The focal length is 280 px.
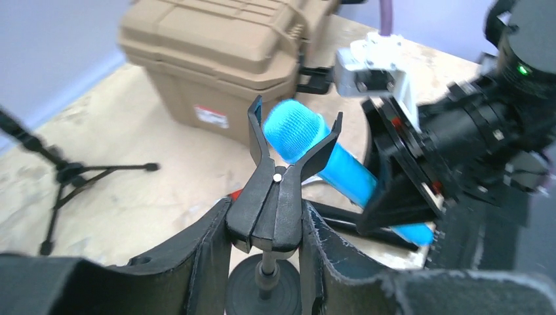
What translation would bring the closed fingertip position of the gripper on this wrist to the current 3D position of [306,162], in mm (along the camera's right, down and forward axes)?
(21, -23, 1)

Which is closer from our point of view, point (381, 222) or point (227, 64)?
point (381, 222)

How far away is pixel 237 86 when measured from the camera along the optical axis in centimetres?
35.5

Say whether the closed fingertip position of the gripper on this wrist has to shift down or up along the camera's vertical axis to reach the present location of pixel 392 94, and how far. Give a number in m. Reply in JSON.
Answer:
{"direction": "up", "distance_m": 0.071}

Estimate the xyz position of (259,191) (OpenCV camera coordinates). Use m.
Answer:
(-0.010, 0.015, 0.131)

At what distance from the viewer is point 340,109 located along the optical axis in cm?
56.9

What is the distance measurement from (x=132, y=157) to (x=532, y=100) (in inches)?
21.01

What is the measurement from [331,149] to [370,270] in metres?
0.111

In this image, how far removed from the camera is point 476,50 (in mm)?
663

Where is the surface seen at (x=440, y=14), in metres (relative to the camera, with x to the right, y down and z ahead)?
(0.370, -0.340, 0.650)

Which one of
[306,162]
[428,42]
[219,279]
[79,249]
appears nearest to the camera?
[219,279]

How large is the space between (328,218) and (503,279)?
387mm

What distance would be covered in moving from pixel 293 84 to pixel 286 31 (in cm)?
7.0

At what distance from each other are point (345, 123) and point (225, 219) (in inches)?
18.46

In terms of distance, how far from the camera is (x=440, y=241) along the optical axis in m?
0.427

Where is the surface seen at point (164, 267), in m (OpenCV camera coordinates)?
(-0.027, 0.024, 0.063)

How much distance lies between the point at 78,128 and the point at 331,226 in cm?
49.7

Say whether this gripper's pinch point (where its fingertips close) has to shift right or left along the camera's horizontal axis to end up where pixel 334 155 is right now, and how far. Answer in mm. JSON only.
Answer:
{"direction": "right", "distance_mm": 53}

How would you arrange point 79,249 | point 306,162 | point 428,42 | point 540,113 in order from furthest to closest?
point 428,42
point 79,249
point 540,113
point 306,162

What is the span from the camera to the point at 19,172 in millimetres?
477

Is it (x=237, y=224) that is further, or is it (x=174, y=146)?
(x=174, y=146)

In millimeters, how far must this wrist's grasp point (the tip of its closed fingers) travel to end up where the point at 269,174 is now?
20

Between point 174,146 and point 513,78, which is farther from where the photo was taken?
point 174,146

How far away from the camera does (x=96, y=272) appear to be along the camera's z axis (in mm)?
40

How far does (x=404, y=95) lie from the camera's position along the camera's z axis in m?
0.203

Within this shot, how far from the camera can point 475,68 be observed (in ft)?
2.127

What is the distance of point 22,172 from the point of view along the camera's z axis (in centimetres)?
47.7
